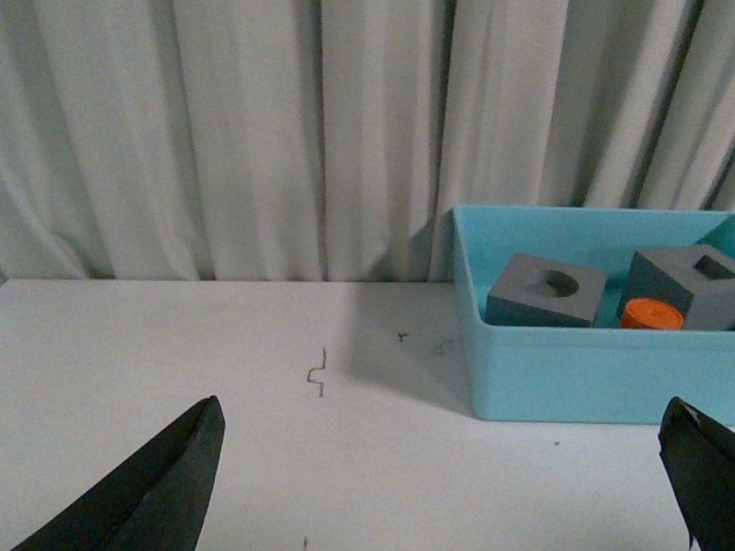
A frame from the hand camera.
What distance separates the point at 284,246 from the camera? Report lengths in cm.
approx. 62.6 cm
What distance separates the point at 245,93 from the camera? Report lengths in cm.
approx. 52.6 cm
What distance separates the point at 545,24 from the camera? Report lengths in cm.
approx. 49.5 cm
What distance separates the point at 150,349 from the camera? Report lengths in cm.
approx. 54.0 cm
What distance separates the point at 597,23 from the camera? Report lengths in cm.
approx. 51.6 cm
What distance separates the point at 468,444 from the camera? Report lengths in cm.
approx. 43.4 cm
